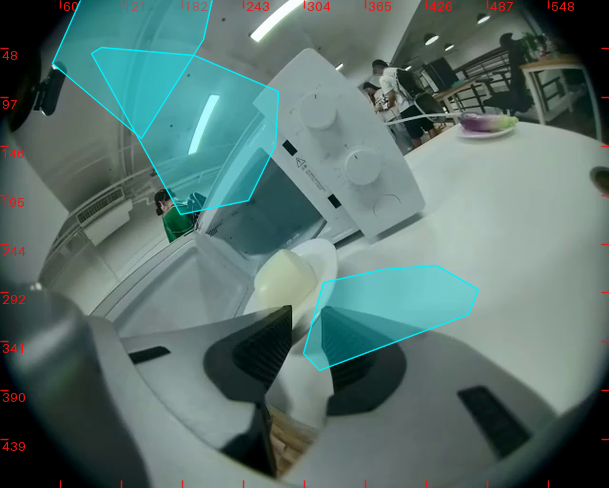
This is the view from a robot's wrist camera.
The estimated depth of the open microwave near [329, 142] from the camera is 13.9 centimetres.
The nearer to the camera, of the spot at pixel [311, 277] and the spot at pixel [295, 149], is the spot at pixel [311, 277].
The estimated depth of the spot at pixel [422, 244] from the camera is 14.5 centimetres.
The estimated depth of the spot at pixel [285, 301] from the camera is 13.1 centimetres.
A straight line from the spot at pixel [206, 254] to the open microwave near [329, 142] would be 36.0 centimetres long.
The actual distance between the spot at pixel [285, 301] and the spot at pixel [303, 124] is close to 18.8 centimetres.
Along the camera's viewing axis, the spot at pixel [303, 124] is 13.4 centimetres out.
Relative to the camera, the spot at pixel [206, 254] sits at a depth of 31.7 centimetres.
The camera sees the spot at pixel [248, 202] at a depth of 50.5 centimetres.
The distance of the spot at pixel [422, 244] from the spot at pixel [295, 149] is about 20.7 centimetres.
